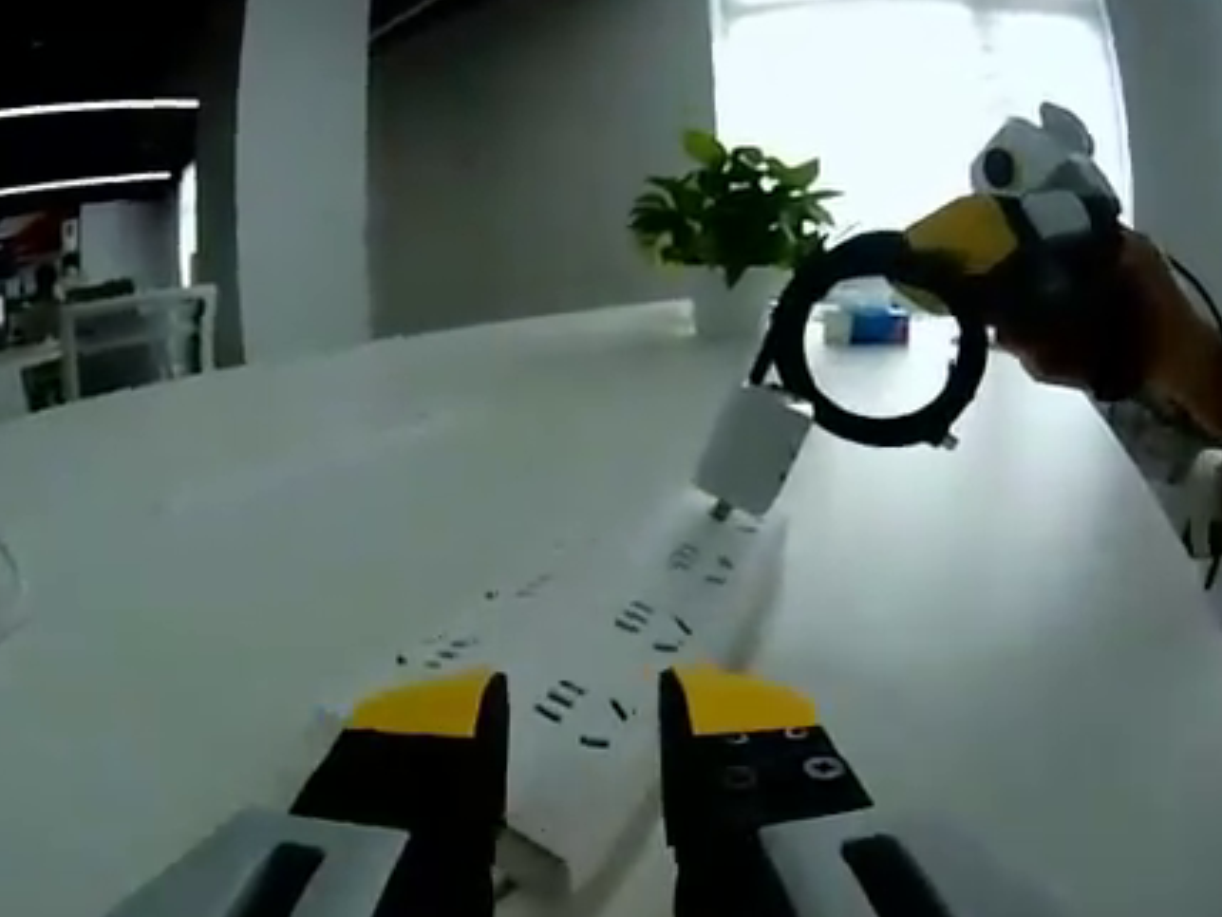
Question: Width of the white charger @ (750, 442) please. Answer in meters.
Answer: Roughly 0.036 m

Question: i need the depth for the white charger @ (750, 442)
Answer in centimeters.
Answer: Roughly 23.4 cm

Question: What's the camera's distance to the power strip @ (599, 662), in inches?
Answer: Roughly 6.7 in

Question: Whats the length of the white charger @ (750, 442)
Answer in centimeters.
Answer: Roughly 5.3 cm

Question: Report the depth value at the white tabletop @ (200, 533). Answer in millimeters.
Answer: Roughly 296 mm

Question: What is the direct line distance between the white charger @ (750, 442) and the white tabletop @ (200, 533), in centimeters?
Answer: Roughly 29.8 cm

